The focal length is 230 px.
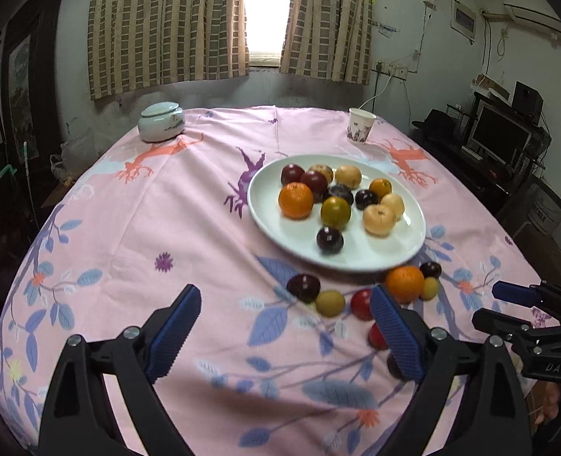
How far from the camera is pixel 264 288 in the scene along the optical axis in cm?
23.2

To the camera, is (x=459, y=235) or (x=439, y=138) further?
(x=439, y=138)

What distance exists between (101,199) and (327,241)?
38.6 cm

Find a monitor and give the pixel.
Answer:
(500, 133)

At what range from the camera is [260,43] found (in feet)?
2.949

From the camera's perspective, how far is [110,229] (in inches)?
10.72

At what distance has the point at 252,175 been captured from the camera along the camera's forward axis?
1.285 ft

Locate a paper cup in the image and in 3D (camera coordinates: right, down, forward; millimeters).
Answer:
(360, 126), at (195, -249, 499)

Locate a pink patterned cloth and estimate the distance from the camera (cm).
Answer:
[135,228], 27.9 cm

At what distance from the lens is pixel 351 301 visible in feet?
0.699

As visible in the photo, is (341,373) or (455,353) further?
(341,373)

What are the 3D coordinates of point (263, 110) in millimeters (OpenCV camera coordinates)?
(-56, -384, 678)

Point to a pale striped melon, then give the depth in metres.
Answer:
[379, 219], 0.277 metres

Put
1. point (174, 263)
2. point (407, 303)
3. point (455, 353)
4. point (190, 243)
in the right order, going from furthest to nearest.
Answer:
1. point (190, 243)
2. point (174, 263)
3. point (407, 303)
4. point (455, 353)

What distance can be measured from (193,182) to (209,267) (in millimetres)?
186

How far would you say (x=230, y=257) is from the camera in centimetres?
25.9

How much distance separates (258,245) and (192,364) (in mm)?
158

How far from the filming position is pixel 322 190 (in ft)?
1.043

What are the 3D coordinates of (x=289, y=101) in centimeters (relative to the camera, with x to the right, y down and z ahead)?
(4.7, -68.2, 110.9)

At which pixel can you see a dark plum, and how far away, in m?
[329, 240], 0.252 m

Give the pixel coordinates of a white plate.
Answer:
(273, 224)

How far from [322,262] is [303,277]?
0.024 metres

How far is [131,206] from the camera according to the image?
312 millimetres
